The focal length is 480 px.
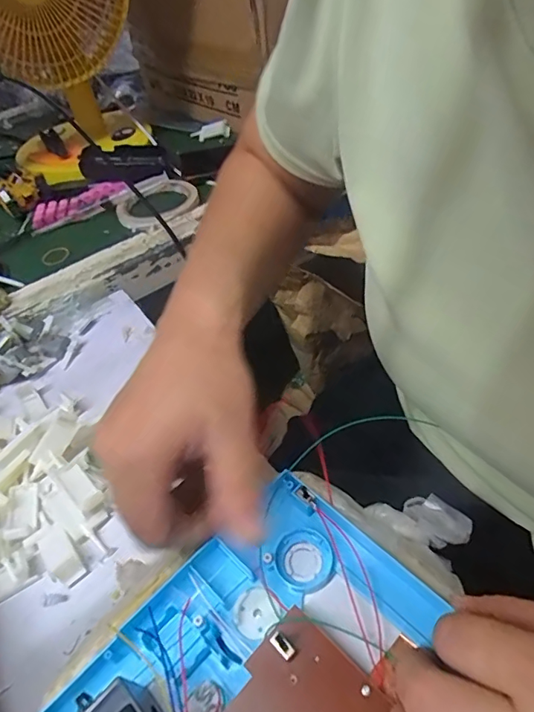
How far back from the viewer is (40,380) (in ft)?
1.339

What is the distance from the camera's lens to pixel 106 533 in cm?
31.0

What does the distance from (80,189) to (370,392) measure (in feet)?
1.473

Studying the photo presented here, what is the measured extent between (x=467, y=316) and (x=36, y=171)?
60.3 cm

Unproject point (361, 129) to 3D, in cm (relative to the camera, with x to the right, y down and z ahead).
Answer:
(4.7, -11.2, 23.7)

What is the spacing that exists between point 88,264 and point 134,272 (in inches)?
1.86

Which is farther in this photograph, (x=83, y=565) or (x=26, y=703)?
(x=83, y=565)

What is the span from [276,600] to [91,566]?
126 millimetres

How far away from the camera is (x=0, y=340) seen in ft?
1.385

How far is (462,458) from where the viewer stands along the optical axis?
298mm

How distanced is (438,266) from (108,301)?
0.339 metres

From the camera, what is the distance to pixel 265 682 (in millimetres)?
213

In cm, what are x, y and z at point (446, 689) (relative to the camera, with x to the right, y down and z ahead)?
(6.4, 12.0, 17.1)

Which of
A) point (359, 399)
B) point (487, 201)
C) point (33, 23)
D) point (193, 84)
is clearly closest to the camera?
point (487, 201)

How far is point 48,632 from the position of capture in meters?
0.276

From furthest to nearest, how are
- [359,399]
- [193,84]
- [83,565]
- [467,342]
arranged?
1. [193,84]
2. [359,399]
3. [83,565]
4. [467,342]

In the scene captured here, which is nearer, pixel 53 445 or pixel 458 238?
pixel 458 238

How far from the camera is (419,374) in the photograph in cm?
25.8

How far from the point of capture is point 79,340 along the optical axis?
437 millimetres

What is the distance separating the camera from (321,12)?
24.4cm

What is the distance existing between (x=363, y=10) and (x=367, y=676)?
30.1 centimetres

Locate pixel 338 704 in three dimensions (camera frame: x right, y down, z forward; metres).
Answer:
(0.031, 0.151, 0.206)

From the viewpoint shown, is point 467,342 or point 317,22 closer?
point 467,342
